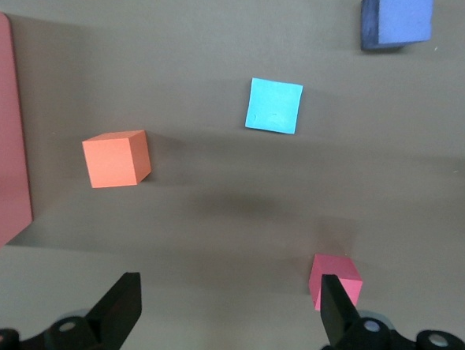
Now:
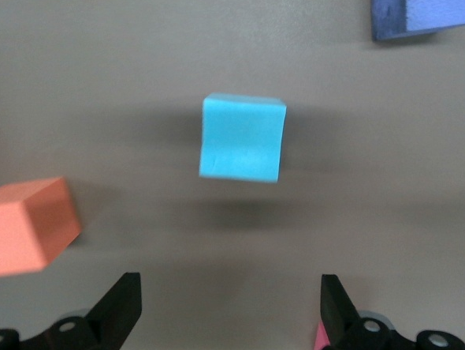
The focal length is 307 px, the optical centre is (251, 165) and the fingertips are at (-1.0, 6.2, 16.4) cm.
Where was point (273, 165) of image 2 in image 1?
[292, 123]
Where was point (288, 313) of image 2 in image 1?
[294, 244]
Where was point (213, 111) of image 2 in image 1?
[257, 85]
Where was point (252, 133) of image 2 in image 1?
[280, 102]
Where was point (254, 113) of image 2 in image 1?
[282, 89]
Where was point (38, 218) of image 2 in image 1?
[134, 152]
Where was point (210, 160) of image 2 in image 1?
[253, 117]
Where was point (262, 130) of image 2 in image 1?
[287, 101]
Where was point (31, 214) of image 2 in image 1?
[132, 148]
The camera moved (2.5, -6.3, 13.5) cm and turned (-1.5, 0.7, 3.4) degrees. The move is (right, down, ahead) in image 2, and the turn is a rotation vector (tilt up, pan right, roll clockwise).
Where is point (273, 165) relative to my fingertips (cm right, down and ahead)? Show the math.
Same point in image 1: (292, 123)
Lens distortion: small
With the camera's turn undone = (292, 123) rotated by (1.5, -0.7, -3.4) degrees = (286, 113)
Parallax in y = 113 - 165 = -52 px
Pixels from centre = 113 - 165 = -52 px
Depth = (focal length * move down - pixels from centre * move ahead) / parallax = (307 * (-6.3) - (-52) * 13.5) / (-52) = (-1934.1 - (-702)) / (-52) = -1232.1 / (-52) = 23.7 cm
Right of the camera = (x - centre x) * depth / focal length = (273 - 251) * 23.7 / 307 = 1.7 cm
Down from the camera = (y - centre y) * depth / focal length = (165 - 165) * 23.7 / 307 = 0.0 cm
From the fingertips = (right, down, depth) - fingertips = (1.7, 0.0, 23.7) - (-1.0, 6.2, 16.4) = (2.7, -6.2, 7.3) cm
Between the fingers? no
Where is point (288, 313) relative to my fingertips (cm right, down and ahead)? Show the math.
Same point in image 1: (294, 244)
Lens distortion: small
With the camera's turn undone = (294, 244) rotated by (1.5, -0.7, -3.4) degrees = (294, 233)
Parallax in y = 233 - 313 = -80 px
Pixels from centre = 233 - 165 = 68 px
Depth = (focal length * move down - pixels from centre * move ahead) / parallax = (307 * (-6.3) - 68 * 13.5) / (-80) = (-1934.1 - 918) / (-80) = -2852.1 / (-80) = 35.7 cm
Right of the camera ≈ 4.4 cm
Down from the camera ≈ 17.3 cm
From the fingertips = (right, down, depth) - fingertips = (4.4, 17.3, 35.7) - (-1.0, 6.2, 16.4) = (5.4, 11.1, 19.3) cm
Between the fingers? no
